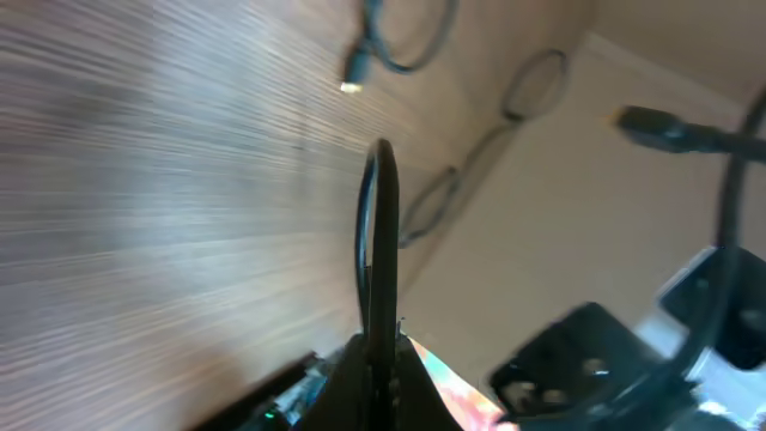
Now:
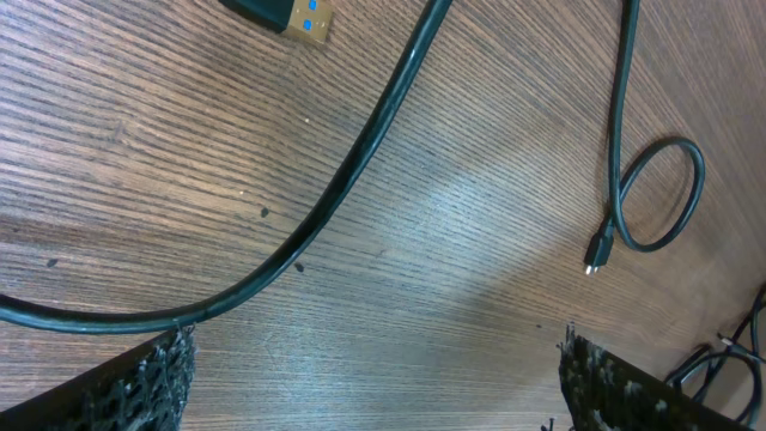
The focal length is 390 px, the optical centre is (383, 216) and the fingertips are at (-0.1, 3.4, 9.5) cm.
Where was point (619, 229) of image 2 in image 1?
[379, 46]
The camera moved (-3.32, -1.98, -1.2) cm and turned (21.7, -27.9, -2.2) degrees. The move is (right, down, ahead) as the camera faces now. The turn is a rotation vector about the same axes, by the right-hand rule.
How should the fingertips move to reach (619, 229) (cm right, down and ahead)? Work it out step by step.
In image 1: (379, 46)
Lens distortion: small, but the shift is too small to rely on once the turn is undone
Estimated depth ≈ 24.5 cm
Right of the camera ≈ 15.0 cm
Down from the camera ≈ 0.8 cm
Offset = (right, down, depth) − fingertips = (15.0, 0.8, 24.5) − (-0.1, 3.4, 9.5) = (15.1, -2.6, 15.0) cm
Between the fingers? no
